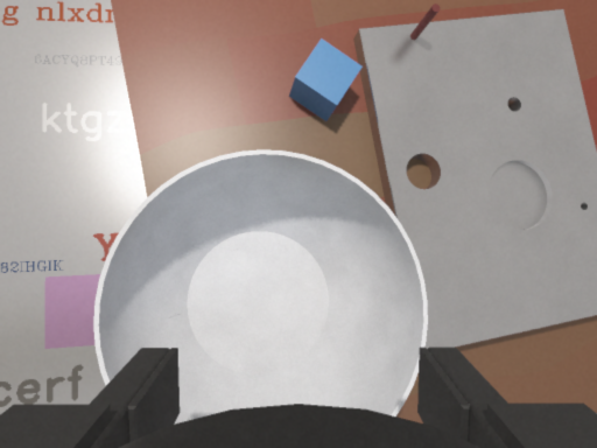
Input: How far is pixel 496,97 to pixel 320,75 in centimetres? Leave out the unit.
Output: 11.4
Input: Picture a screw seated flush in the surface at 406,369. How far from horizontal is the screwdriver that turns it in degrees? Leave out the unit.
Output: 2
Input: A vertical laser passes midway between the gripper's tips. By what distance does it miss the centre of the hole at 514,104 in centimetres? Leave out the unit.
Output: 20.2
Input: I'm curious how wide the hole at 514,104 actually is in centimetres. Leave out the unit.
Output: 0.9
